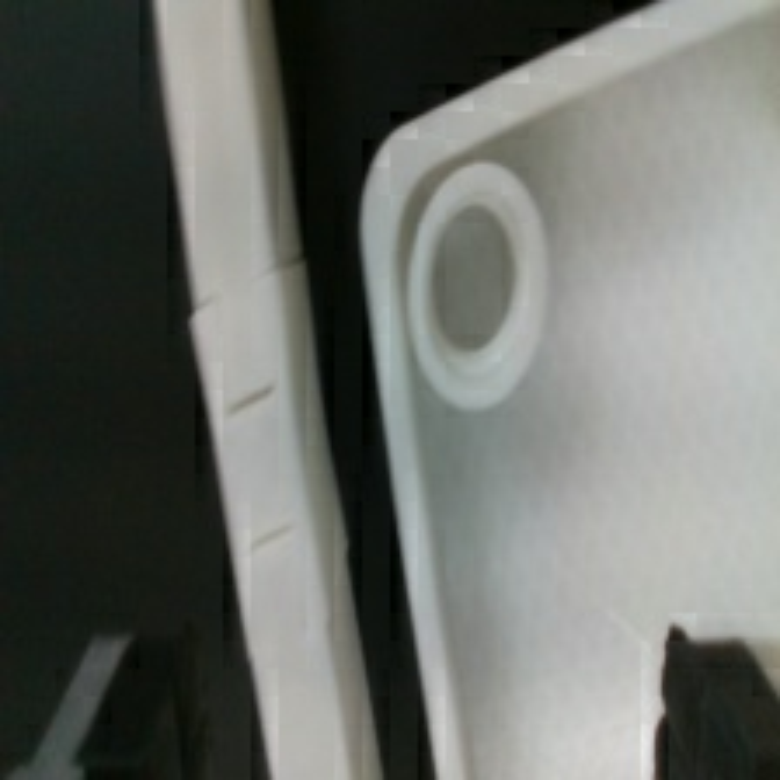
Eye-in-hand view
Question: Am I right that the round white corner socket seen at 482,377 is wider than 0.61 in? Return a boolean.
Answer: true

